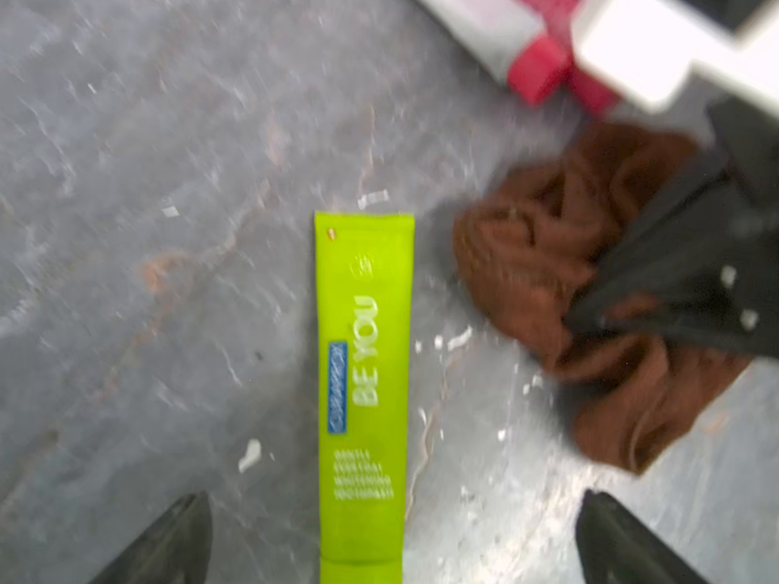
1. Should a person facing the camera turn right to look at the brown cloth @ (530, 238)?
No.
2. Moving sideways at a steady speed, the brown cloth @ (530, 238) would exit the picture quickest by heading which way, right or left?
Right.
